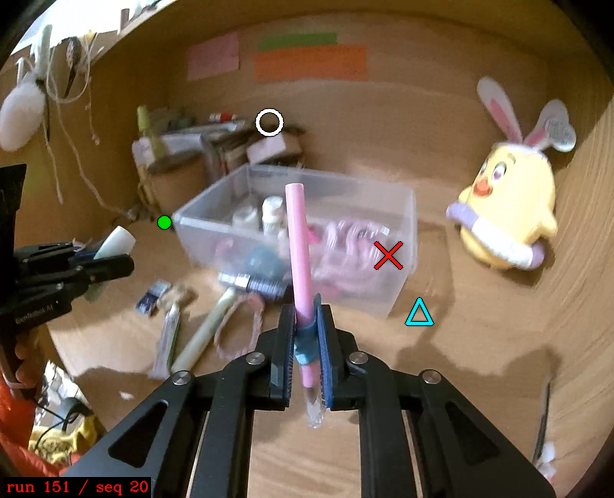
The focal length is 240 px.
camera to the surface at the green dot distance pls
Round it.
0.38 metres
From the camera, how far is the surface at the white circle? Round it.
0.40 metres
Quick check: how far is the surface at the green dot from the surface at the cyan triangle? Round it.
0.43 metres
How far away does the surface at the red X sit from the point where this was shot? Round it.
0.28 metres
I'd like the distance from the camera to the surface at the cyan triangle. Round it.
0.23 metres
